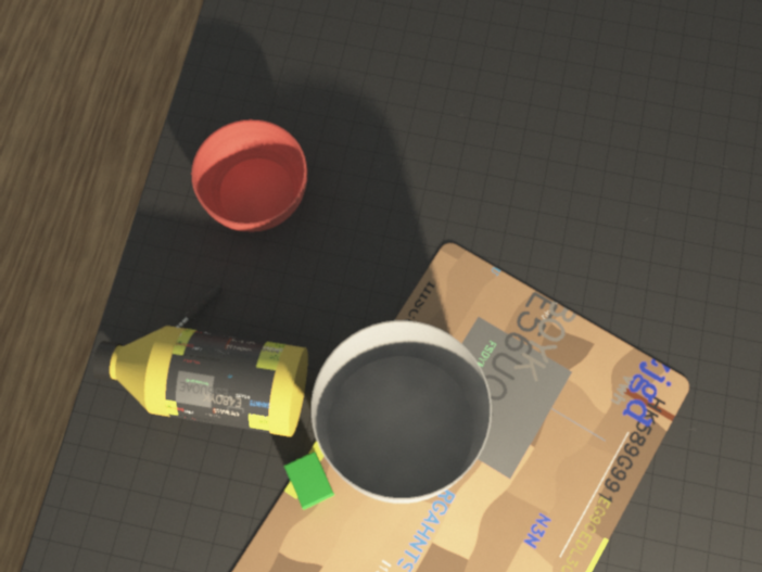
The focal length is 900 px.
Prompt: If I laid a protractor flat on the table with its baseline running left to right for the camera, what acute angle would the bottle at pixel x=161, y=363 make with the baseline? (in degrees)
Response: 10 degrees

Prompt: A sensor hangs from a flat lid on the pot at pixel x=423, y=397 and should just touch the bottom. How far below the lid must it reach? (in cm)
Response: 9.2 cm

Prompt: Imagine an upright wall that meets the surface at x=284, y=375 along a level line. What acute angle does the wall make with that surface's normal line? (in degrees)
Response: 9 degrees

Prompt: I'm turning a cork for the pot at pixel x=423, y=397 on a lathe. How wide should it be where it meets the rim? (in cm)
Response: 12.3 cm

